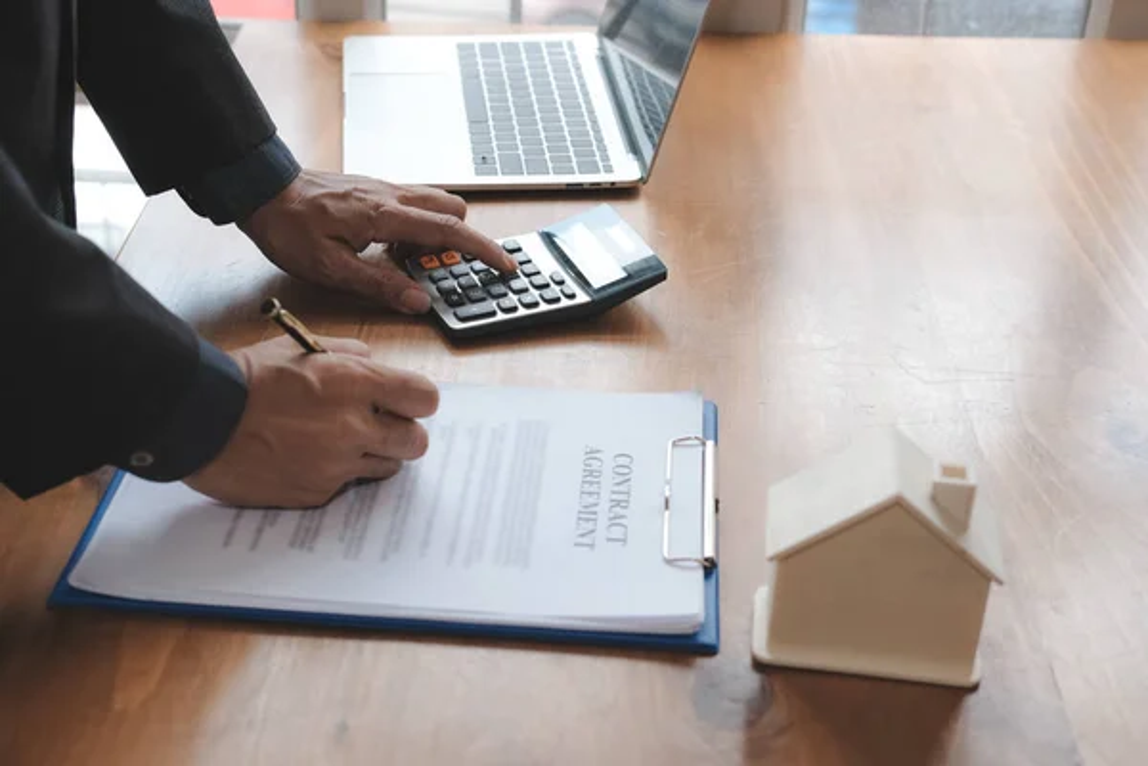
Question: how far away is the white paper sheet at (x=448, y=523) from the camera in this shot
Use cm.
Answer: Roughly 109.3 cm from the viewpoint.

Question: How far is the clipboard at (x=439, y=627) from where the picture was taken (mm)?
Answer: That's 1037 mm.

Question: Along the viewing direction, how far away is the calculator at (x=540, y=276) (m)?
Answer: It's about 1.286 m away.

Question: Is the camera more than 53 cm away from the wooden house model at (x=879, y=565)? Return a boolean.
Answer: True

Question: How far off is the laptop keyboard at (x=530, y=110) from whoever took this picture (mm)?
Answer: Maybe 1517 mm.

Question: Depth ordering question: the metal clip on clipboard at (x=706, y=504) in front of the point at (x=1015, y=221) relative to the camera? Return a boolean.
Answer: True

